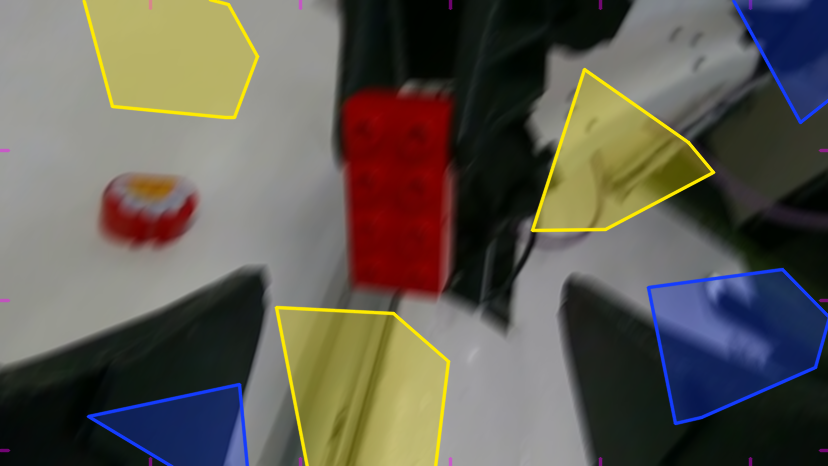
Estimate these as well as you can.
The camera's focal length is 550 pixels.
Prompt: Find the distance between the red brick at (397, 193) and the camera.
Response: 0.172 metres

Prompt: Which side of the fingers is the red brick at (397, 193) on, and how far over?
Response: 0.005 metres to the left

